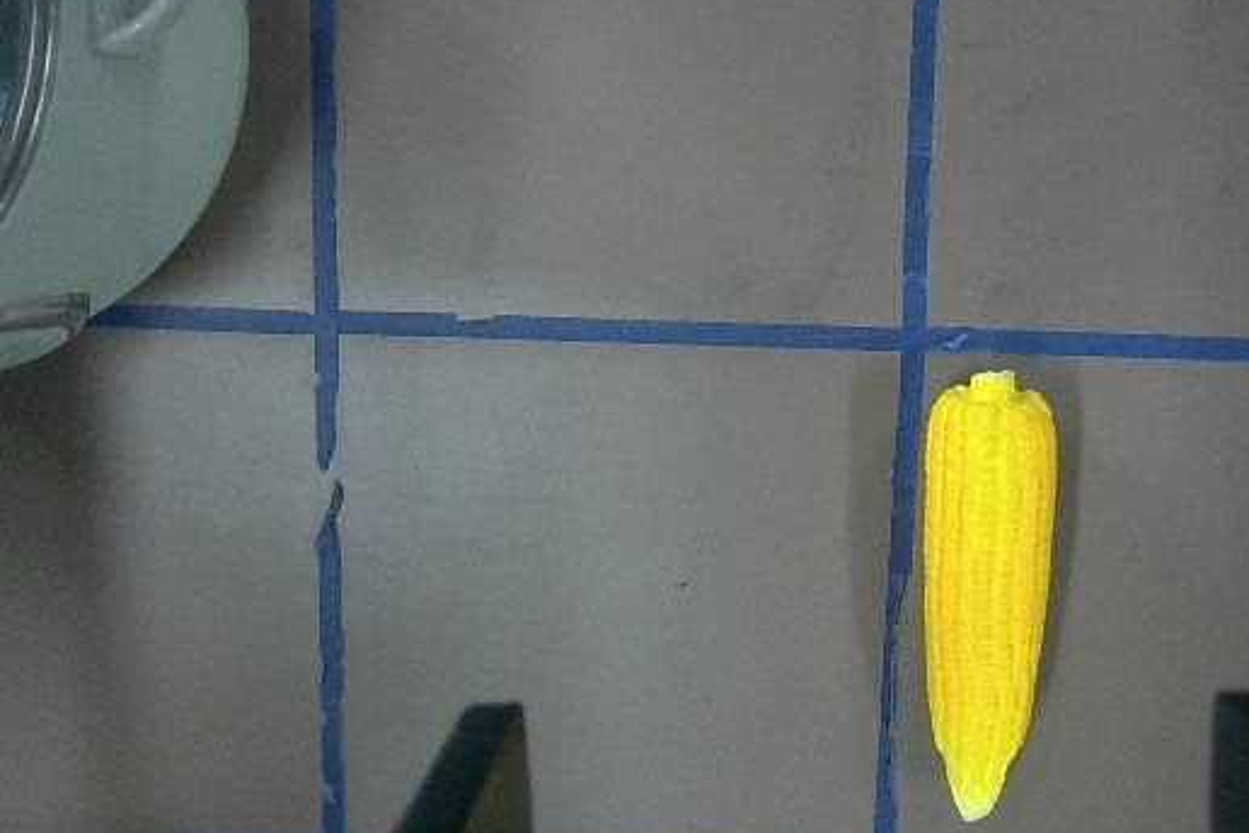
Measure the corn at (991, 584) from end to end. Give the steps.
Real size ≈ 17.8 cm
Edges: (991, 374), (991, 807)
Apparent size = 807 - 374 = 433 px
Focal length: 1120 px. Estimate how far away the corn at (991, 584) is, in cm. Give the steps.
Distance from the camera = focal length × real size / apparent size = 1120 × 17.8 / 433 = 46.0 cm
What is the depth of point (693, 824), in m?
0.490
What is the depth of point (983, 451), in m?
0.423
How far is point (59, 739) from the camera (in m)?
0.489
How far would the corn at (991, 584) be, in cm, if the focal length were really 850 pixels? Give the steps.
Distance from the camera = focal length × real size / apparent size = 850 × 17.8 / 433 = 34.9 cm
